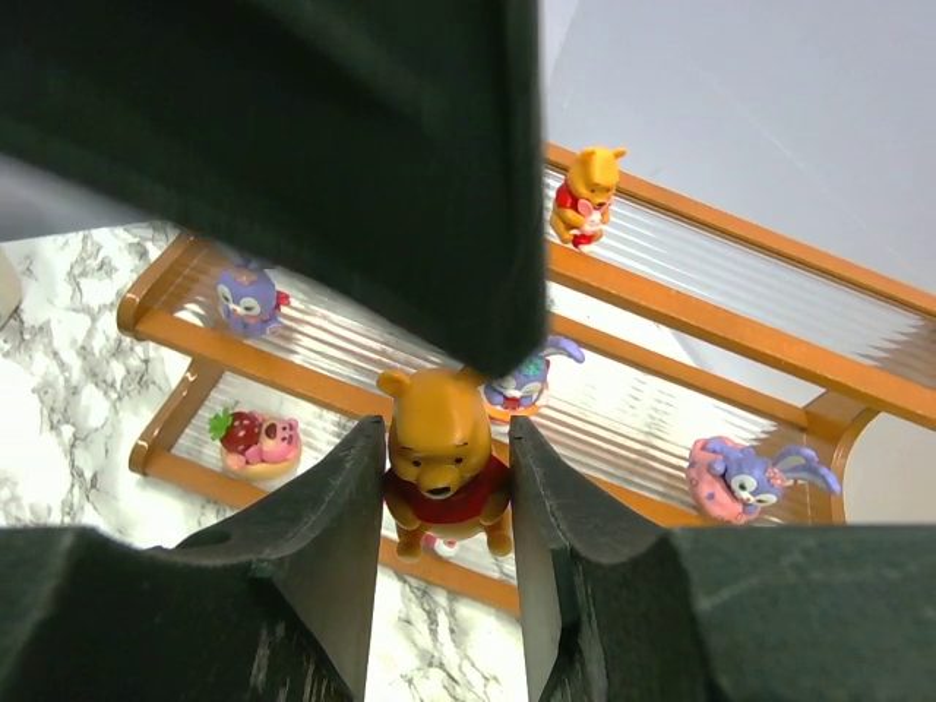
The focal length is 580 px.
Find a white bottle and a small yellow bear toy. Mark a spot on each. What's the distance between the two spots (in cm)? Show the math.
White bottle: pixel (10, 288), depth ≈ 50.8 cm
Small yellow bear toy: pixel (446, 486), depth ≈ 12.2 cm
Gap across the image ≈ 41.7 cm
Depth gap = 50.8 − 12.2 = 38.6 cm
Distance = √(gap across the image² + depth gap²) = √(41.7² + 38.6²) = 56.8 cm
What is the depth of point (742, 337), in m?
0.282
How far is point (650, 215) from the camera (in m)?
0.333
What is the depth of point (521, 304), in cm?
7.2
